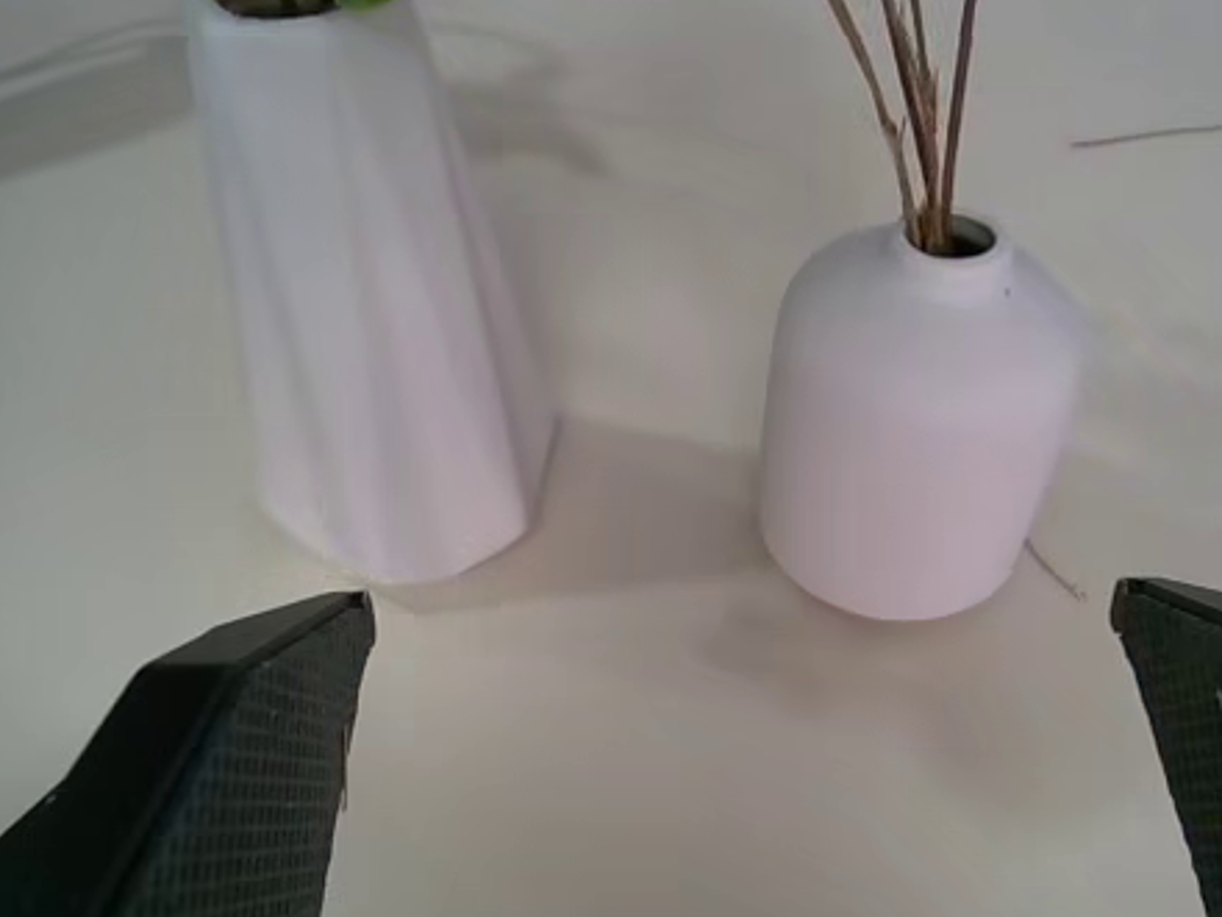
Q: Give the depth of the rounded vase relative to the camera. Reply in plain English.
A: Roughly 22.0 cm from the viewpoint.
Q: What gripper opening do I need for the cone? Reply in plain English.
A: Just about 5.9 cm.
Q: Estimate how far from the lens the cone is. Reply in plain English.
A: 22.1 cm.
